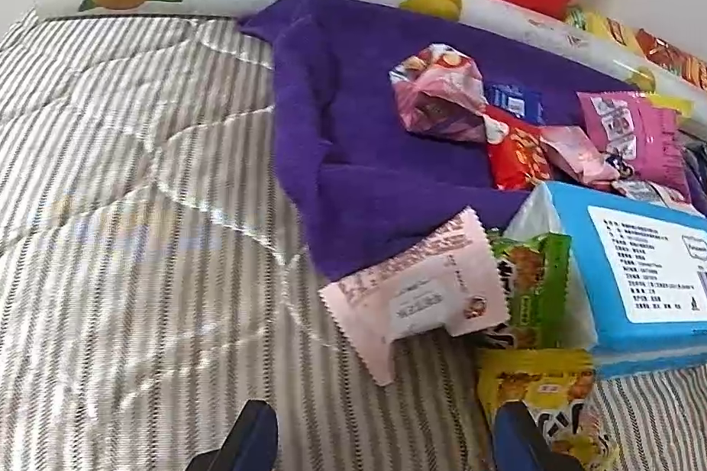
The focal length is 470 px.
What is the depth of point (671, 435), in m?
0.232
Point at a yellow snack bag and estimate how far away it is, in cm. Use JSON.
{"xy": [547, 395], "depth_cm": 16.5}
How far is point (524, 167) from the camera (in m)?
0.256
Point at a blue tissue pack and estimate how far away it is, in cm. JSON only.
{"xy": [653, 273], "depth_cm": 20.7}
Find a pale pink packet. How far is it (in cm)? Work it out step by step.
Location: (409, 288)
Opposite edges: (348, 340), (495, 260)
Size in the image = sqrt((495 - 348)^2 + (340 - 260)^2) = 167 px
Real size: about 7.2 cm
Distance = focal length * real size / size in the image = 470 * 7.2 / 167 = 20.3 cm
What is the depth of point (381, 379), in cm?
20.1
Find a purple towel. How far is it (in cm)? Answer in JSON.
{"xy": [333, 98], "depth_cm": 28.5}
